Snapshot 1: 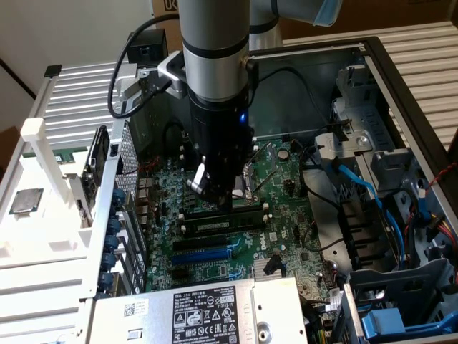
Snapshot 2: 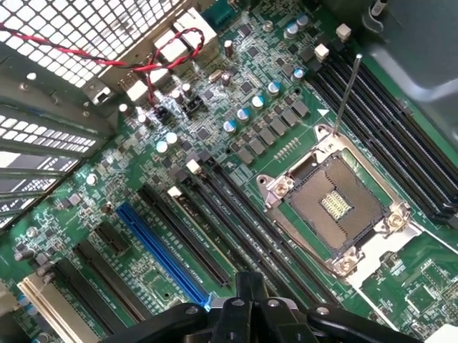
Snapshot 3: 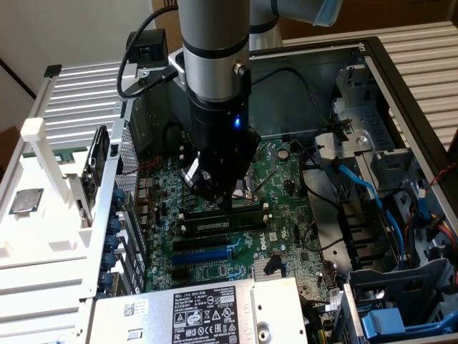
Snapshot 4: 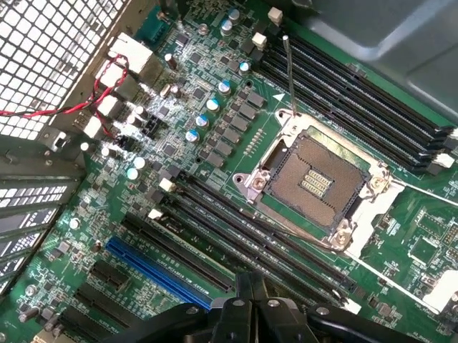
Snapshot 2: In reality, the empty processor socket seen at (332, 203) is 60 mm wide.
